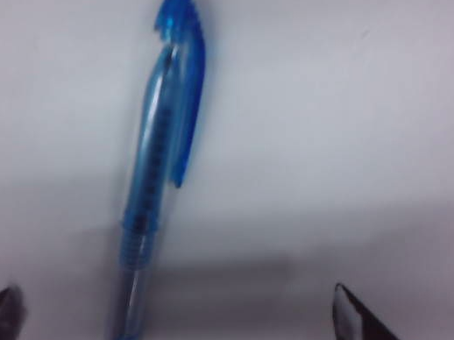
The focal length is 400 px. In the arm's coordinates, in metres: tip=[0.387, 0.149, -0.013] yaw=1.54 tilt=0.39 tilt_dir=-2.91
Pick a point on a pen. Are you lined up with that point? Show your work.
Pen: pixel (147, 216)
Where the gripper would land: (199, 231)
Gap right in the picture ~ -0.014 m
Gap up in the picture ~ 0.009 m
Picture right, in the arm's axes = (cos(yaw), sin(yaw)) = (cos(1.54), sin(1.54)) = (0.031, 1.000)
Picture up, in the arm's axes = (-sin(yaw), cos(yaw)) = (-1.000, 0.031)
Move = gap right * picture right + gap up * picture up = -0.014 * (0.031, 1.000) + 0.009 * (-1.000, 0.031) = (-0.009, -0.014) m
New position = tip + move = (0.387, 0.149) + (-0.009, -0.014) = (0.378, 0.135) m
Distance to move = sqrt((-0.009)**2 + (-0.014)**2) = 0.017 m
Lined up (within 0.02 m)? 0.017 < 0.02, so yes
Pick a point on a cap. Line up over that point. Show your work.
Cap: pixel (177, 76)
Where the gripper would land: (199, 231)
Gap right in the picture ~ -0.005 m
Gap up in the picture ~ 0.051 m
Picture right, in the arm's axes = (cos(yaw), sin(yaw)) = (cos(1.54), sin(1.54)) = (0.031, 1.000)
Picture up, in the arm's axes = (-sin(yaw), cos(yaw)) = (-1.000, 0.031)
Move = gap right * picture right + gap up * picture up = -0.005 * (0.031, 1.000) + 0.051 * (-1.000, 0.031) = (-0.051, -0.003) m
New position = tip + move = (0.387, 0.149) + (-0.051, -0.003) = (0.336, 0.146) m
Distance to move = sqrt((-0.051)**2 + (-0.003)**2) = 0.051 m
Lined up before moving (within 0.02 m)? 0.051 >= 0.02, so no
